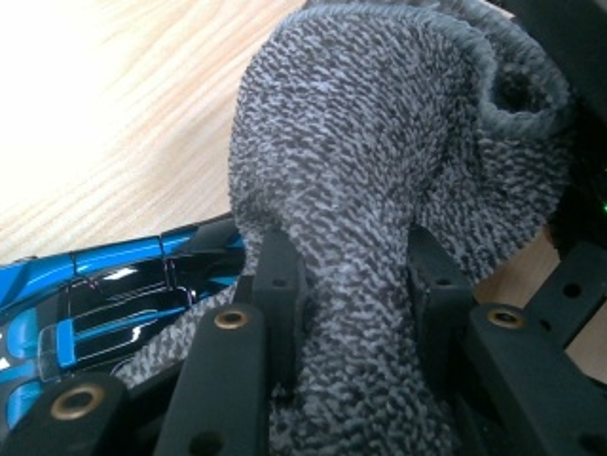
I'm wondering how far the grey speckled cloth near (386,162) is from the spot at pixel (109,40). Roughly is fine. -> Approximately 0.19 m.
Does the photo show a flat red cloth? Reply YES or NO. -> NO.
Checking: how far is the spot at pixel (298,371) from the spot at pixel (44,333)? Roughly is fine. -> Approximately 0.07 m.
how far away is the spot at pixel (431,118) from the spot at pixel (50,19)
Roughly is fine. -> Approximately 0.21 m.
